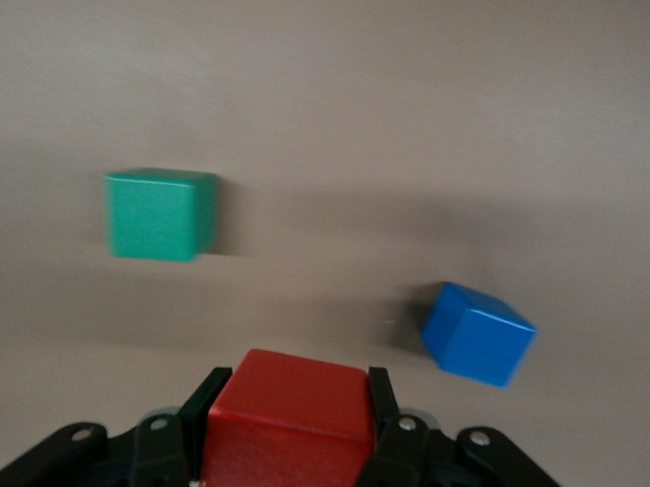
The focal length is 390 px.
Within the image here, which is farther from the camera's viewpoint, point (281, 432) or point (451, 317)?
point (451, 317)

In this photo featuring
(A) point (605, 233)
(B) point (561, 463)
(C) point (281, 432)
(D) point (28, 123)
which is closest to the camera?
(C) point (281, 432)

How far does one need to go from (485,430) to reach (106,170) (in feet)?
0.87

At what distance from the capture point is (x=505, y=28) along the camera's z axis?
9.83 inches

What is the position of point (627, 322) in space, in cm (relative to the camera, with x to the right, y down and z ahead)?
(23.6, 6.1, 30.7)

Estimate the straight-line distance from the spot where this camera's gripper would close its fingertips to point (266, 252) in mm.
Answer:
133

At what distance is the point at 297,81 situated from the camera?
0.25 metres

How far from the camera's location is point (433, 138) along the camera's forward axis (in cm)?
26.6

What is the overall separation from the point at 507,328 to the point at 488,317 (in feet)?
0.05

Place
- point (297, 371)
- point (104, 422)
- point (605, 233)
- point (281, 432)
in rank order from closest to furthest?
point (281, 432) < point (297, 371) < point (605, 233) < point (104, 422)

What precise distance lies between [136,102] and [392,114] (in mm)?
167

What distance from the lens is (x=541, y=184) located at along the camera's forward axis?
276 millimetres

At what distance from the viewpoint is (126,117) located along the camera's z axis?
0.834 ft

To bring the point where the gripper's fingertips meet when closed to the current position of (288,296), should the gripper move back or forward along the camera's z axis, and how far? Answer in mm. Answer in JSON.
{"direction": "forward", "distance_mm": 126}

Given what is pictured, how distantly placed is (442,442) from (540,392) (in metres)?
0.26

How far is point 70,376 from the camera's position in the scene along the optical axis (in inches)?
11.81

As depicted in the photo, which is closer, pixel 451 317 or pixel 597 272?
pixel 451 317

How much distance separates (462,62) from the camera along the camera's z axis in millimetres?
254

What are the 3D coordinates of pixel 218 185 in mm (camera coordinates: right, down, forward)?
(-74, -41, 268)

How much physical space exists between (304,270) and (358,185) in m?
0.07

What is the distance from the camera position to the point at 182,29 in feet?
0.80

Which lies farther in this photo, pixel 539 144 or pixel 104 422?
pixel 104 422

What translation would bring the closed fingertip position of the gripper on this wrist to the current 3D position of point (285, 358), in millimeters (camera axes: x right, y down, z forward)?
(-6, -14, -7)

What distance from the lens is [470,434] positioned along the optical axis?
10.7 cm

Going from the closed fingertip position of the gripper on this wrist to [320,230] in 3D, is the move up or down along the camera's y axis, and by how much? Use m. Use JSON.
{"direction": "up", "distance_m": 0.070}

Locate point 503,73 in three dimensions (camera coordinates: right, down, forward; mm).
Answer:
(116, -113, 257)

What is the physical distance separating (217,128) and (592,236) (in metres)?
0.28
